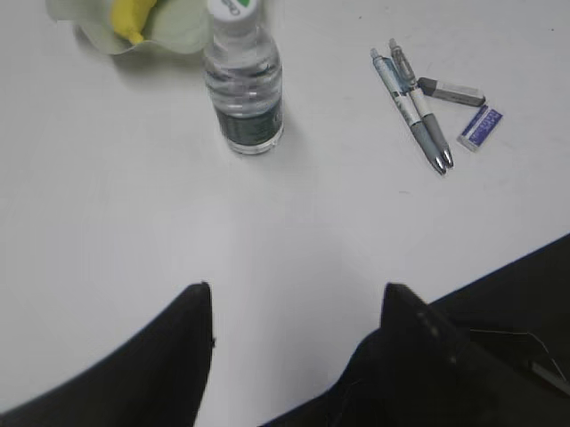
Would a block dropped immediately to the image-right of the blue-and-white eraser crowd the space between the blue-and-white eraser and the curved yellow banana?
no
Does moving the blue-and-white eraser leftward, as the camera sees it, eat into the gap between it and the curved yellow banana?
yes
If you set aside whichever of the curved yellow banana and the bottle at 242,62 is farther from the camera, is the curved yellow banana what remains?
no
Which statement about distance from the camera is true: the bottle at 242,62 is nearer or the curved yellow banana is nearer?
the bottle is nearer
